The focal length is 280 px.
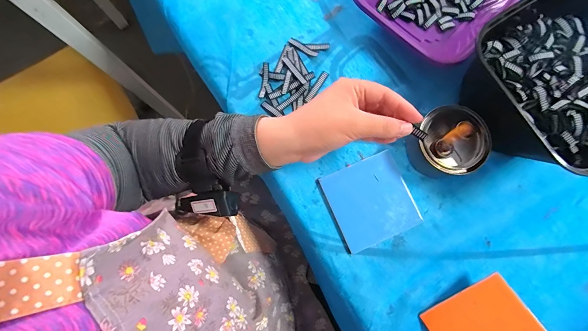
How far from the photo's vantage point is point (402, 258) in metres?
0.347

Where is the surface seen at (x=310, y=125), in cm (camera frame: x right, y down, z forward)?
(1.6, -3.8, 27.1)

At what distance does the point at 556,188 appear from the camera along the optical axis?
0.364 m

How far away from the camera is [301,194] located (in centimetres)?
36.0

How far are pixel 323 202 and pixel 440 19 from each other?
12.19 inches

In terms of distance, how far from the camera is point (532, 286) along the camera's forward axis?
1.139ft

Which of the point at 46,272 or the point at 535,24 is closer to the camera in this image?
the point at 46,272

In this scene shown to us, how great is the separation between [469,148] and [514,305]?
17.7 cm

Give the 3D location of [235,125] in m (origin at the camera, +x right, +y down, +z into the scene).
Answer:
(-0.061, -0.043, 0.297)

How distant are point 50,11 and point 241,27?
40.6 centimetres

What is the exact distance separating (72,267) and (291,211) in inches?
9.13

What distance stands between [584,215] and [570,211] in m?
0.019

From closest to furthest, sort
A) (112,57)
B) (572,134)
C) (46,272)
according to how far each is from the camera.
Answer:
(46,272) → (572,134) → (112,57)

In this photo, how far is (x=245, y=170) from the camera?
309 mm

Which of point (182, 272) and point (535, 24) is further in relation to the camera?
point (535, 24)

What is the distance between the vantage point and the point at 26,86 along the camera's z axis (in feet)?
2.519

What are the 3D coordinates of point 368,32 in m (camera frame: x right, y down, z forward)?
(0.106, -0.189, 0.402)

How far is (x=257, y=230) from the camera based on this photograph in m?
0.476

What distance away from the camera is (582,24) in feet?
1.058

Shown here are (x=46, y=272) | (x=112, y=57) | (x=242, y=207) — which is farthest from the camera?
(x=112, y=57)

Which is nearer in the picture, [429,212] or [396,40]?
[429,212]

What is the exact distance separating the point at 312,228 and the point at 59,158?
0.858 ft

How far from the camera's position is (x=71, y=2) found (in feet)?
3.885
